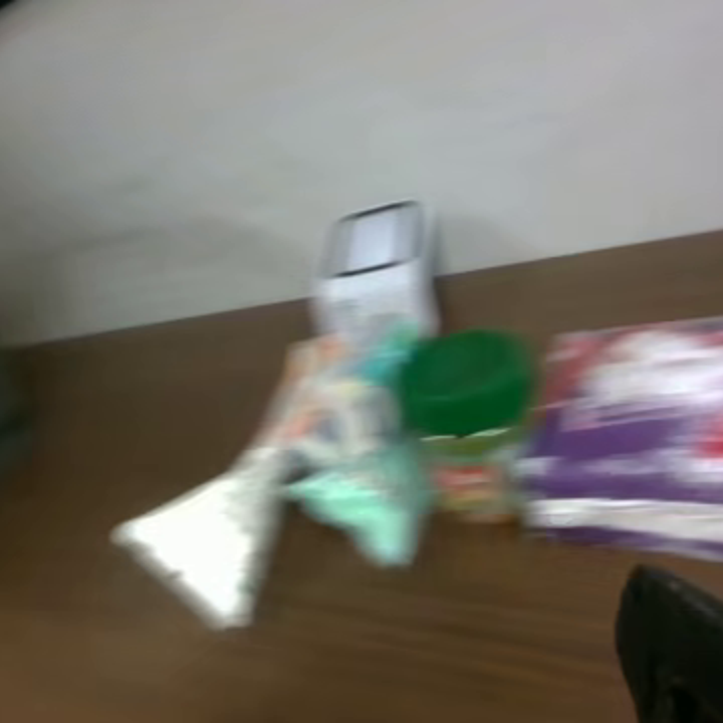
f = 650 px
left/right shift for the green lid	Right 8 centimeters
